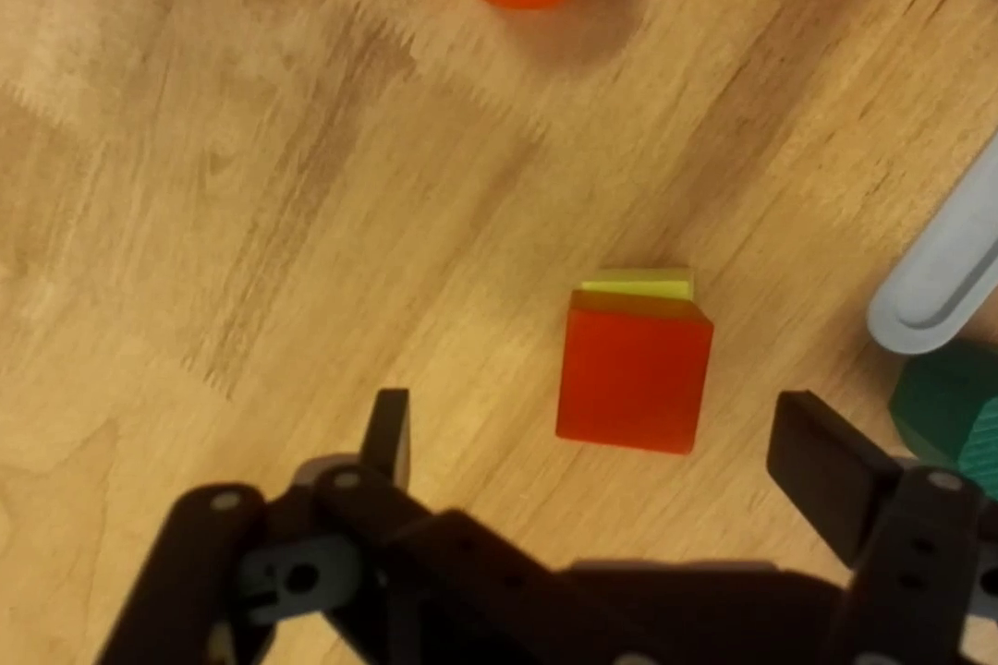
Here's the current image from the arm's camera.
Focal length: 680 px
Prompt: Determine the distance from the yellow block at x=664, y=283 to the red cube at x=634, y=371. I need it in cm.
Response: 3.2

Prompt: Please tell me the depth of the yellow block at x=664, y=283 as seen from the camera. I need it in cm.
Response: 18.0

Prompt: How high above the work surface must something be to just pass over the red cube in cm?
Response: 5.4

